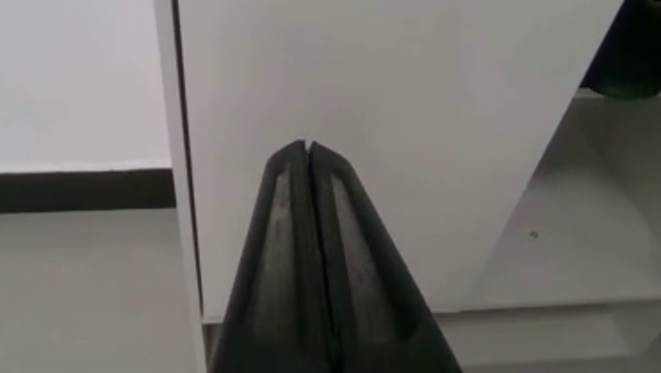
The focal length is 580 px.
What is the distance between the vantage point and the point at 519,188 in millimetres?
486

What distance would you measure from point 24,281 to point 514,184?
0.61m

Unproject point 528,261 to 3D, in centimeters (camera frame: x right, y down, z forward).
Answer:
(22.1, 8.5, 69.3)

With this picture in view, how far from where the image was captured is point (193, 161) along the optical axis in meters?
0.41

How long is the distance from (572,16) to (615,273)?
419 millimetres

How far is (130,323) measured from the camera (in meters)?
0.72

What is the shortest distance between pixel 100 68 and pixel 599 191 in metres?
0.63

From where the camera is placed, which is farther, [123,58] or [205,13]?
[123,58]

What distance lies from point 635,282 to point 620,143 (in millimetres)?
200

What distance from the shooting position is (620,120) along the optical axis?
80.3cm

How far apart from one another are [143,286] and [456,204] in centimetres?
45.2

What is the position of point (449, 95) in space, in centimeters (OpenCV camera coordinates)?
(7.8, -6.1, 40.4)

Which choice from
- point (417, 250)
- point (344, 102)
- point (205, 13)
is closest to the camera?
point (205, 13)

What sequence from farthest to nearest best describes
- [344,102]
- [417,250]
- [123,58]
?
[123,58], [417,250], [344,102]

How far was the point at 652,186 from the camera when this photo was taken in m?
0.76

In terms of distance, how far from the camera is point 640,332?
804 millimetres

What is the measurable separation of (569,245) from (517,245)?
0.06m

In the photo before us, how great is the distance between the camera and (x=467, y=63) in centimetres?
38.7

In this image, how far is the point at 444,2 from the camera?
35.3 cm

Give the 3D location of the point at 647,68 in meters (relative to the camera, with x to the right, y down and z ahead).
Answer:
(0.266, -0.100, 0.527)

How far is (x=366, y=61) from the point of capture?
14.68 inches

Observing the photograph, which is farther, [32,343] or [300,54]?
[32,343]

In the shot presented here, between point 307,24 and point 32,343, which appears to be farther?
point 32,343
